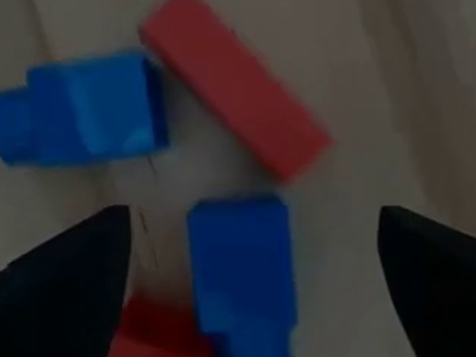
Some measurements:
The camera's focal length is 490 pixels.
Consider two statements: the blue block at (83, 117) is to the right of the red bar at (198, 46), and the blue block at (83, 117) is to the left of the red bar. Which statement fails, the second claim or the first claim?
=> The first claim.
Should the camera swing right or left to carry the blue block at (83, 117) away from the centre of the view?
=> Right.
